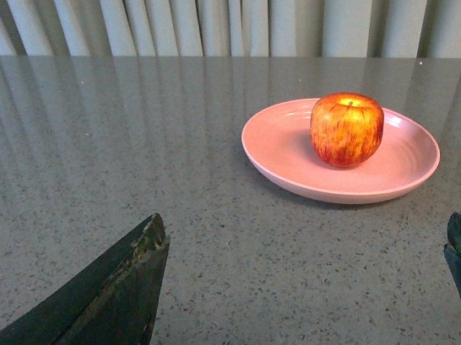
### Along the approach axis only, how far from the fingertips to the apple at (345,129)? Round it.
Something like 18 centimeters.

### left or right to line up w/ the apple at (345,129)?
Easy: right.

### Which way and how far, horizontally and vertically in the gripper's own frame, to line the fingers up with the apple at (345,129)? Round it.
The gripper should go 6 centimeters to the right and 6 centimeters down.

